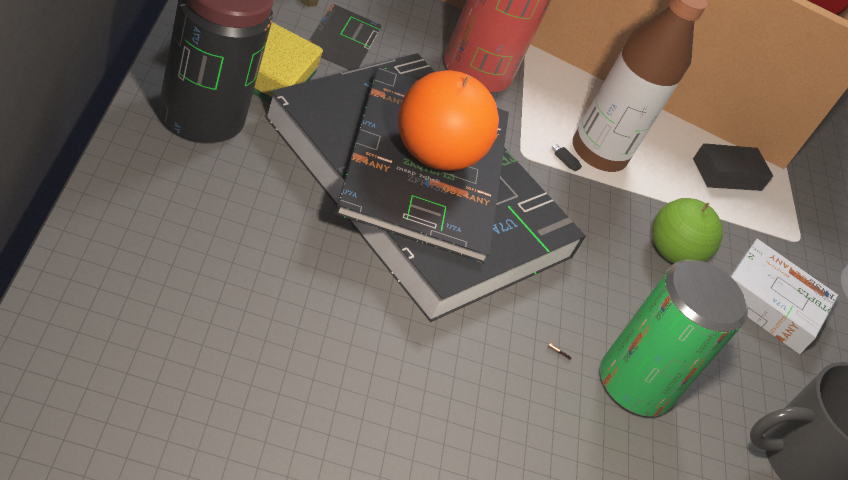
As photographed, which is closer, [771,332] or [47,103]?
[47,103]

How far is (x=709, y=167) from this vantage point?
42.53 inches

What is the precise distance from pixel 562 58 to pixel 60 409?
653 millimetres

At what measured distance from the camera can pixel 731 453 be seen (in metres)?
0.867

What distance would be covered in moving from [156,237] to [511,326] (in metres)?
0.286

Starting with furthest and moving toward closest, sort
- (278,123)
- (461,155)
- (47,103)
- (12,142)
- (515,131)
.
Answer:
(515,131) → (278,123) → (461,155) → (47,103) → (12,142)

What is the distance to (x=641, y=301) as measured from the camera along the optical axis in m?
0.949

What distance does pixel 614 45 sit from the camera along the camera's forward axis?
1.120 meters

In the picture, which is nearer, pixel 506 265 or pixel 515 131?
pixel 506 265

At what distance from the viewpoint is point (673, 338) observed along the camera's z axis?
795mm

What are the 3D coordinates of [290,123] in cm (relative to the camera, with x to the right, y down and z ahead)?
(-11.3, -9.8, 92.8)

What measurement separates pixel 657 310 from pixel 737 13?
0.392 meters

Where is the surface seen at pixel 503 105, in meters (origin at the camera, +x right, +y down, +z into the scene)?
(0.077, -0.131, 1.070)

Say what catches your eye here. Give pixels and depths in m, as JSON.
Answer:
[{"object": "mug", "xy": [809, 430], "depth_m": 0.833}, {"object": "box", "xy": [732, 167], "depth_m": 1.078}]

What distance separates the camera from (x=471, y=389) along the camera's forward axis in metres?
0.828

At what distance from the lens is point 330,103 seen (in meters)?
0.945

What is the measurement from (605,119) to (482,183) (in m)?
0.163

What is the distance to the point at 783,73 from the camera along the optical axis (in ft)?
3.537
